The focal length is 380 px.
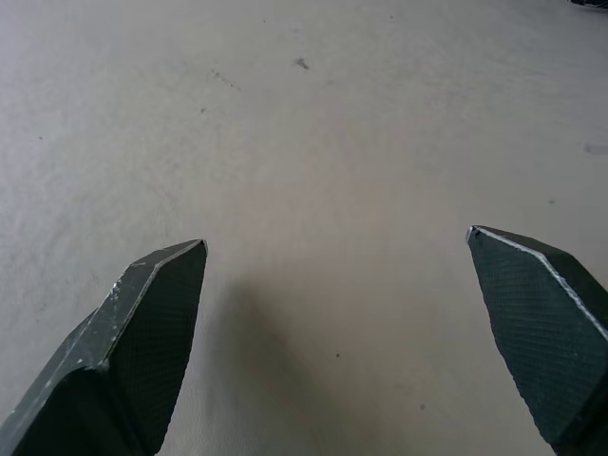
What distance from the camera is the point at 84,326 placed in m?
0.063

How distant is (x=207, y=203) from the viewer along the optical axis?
125 mm

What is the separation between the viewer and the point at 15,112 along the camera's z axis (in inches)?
5.71

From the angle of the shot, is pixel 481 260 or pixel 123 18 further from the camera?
pixel 123 18

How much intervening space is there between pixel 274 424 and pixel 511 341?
0.187 ft

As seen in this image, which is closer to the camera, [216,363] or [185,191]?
[216,363]

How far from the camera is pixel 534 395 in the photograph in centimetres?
7.3

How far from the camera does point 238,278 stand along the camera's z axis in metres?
0.110

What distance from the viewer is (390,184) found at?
0.136 m

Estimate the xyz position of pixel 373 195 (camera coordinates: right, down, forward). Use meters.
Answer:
(0.024, -0.012, 0.132)

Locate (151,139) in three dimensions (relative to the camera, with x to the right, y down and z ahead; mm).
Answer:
(-58, -34, 141)

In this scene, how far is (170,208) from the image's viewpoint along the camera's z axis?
0.402 ft

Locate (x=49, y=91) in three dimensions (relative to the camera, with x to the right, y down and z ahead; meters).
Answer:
(-0.105, -0.057, 0.154)

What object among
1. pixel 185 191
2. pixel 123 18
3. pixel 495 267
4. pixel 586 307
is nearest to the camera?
pixel 586 307

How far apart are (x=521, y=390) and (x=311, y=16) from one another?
0.662 feet

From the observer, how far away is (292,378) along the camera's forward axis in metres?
0.095

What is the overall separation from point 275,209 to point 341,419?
66 mm

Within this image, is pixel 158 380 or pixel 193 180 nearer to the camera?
pixel 158 380

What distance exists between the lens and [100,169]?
5.14 inches

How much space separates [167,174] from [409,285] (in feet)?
0.293

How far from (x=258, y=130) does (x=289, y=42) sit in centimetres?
6.9

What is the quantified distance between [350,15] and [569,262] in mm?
189

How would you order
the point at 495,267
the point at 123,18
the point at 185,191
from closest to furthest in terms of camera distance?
the point at 495,267 → the point at 185,191 → the point at 123,18
